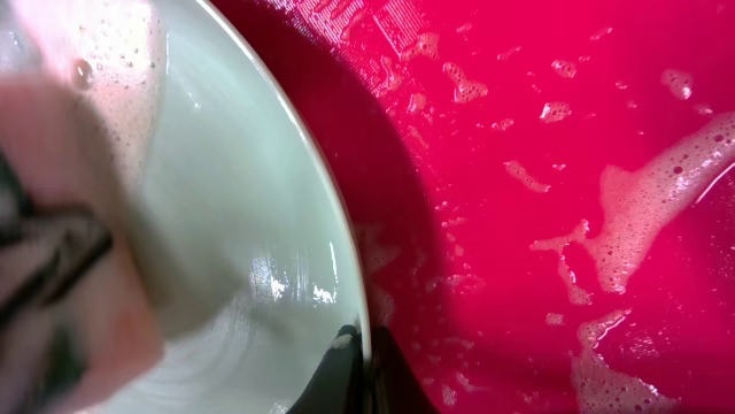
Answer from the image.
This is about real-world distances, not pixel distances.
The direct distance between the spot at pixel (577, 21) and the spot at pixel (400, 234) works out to 55 mm.
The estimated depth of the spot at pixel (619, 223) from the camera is 73 mm.
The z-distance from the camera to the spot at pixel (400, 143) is 84 mm.
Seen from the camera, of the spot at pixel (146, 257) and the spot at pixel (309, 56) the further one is the spot at pixel (146, 257).
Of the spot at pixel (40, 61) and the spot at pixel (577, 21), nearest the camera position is the spot at pixel (577, 21).
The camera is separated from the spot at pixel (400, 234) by 89 mm.
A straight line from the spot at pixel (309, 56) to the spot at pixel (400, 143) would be 29 mm long.
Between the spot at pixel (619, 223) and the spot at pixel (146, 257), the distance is 118 mm.
